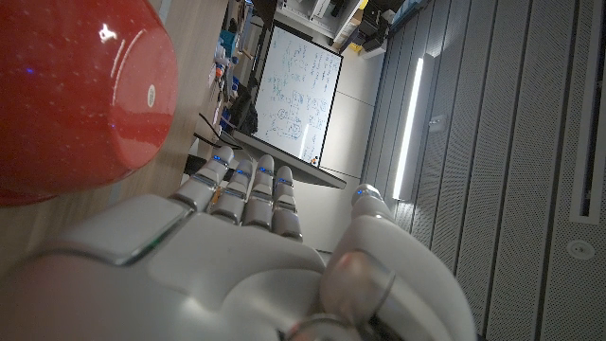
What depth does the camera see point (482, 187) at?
1.279 metres

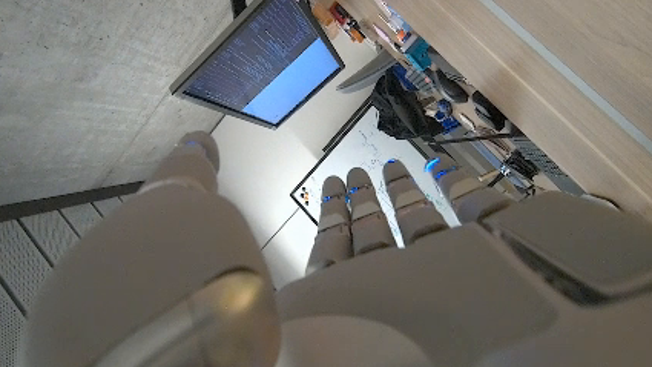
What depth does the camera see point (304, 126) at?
2.408 metres

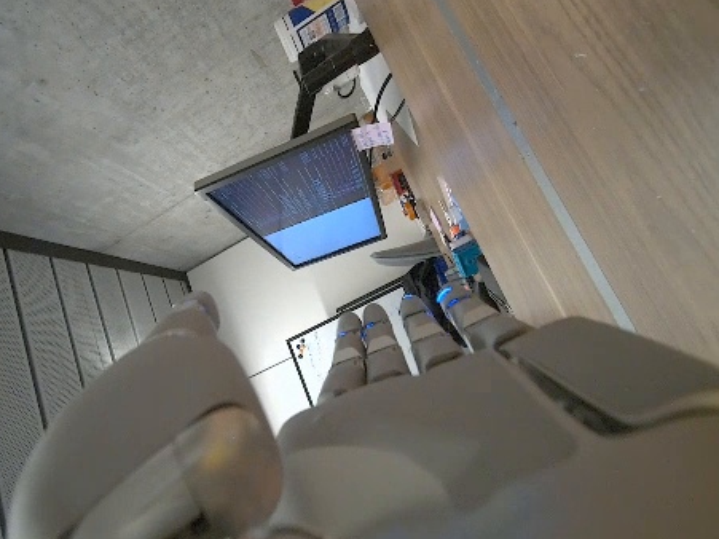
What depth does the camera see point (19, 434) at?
1.077 metres

